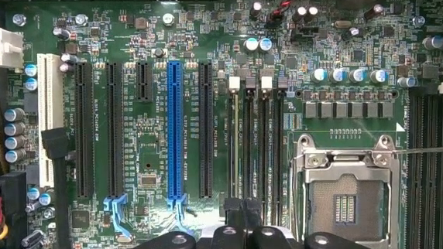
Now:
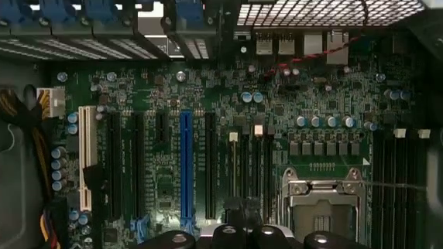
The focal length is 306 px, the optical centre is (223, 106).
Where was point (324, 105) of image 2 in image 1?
[348, 56]
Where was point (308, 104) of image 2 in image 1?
[328, 54]
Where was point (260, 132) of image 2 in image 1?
[269, 86]
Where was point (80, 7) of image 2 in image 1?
out of view
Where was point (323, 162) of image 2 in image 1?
[346, 128]
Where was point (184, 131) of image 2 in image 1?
[172, 86]
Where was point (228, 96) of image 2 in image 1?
[228, 44]
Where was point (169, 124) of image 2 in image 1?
[154, 79]
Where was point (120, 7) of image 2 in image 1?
out of view
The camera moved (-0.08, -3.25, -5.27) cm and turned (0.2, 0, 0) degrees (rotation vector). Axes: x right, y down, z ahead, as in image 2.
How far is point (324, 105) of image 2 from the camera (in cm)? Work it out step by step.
In image 1: (348, 56)
Lens distortion: small
Corrected for the turn = (348, 56) rotated by (-0.2, 0, 0) degrees = (348, 57)
Shift in y = 57 - 105 = -48 px
Pixels from centre = 57 - 106 = -49 px
Depth = (focal length * move down - pixels from centre * move ahead) / shift = (306 * (-3.25) - (-49) * (-5.27)) / (-48) = (-994.5 - 258.23) / (-48) = -1252.73 / (-48) = 26.1 cm
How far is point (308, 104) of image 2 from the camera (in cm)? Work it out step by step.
In image 1: (328, 54)
Lens distortion: small
Corrected for the turn = (328, 54) rotated by (-0.2, 0, 0) degrees = (328, 55)
Shift in y = 55 - 104 = -49 px
Pixels from centre = 55 - 106 = -51 px
Depth = (focal length * move down - pixels from centre * move ahead) / shift = (306 * (-3.25) - (-51) * (-5.27)) / (-49) = (-994.5 - 268.77) / (-49) = -1263.27 / (-49) = 25.8 cm
